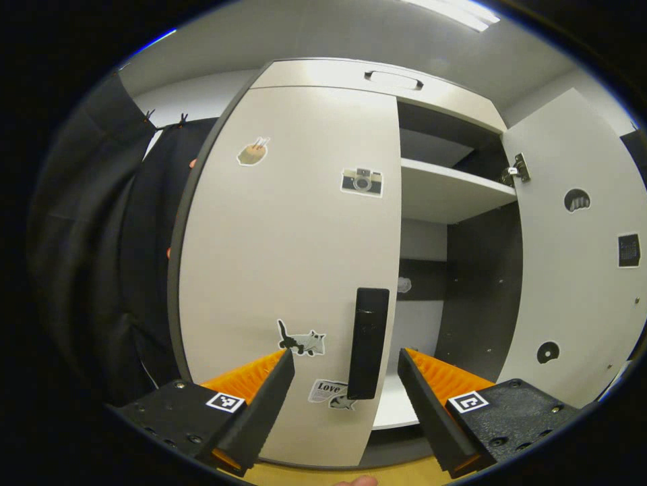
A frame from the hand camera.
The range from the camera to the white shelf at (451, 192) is 12.5 inches.
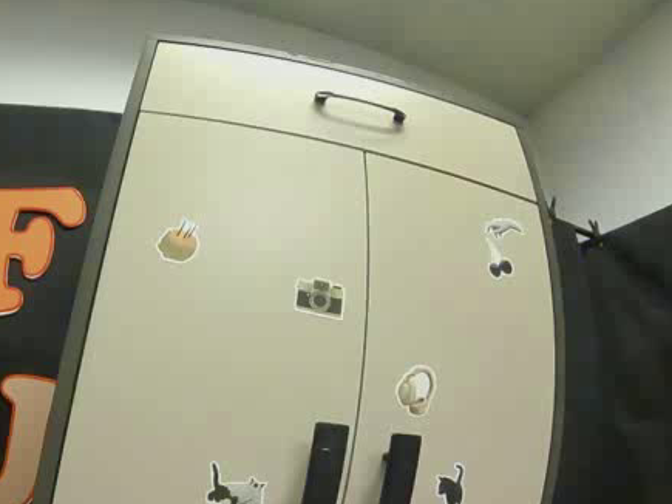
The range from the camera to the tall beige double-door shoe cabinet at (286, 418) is 16.3 inches.
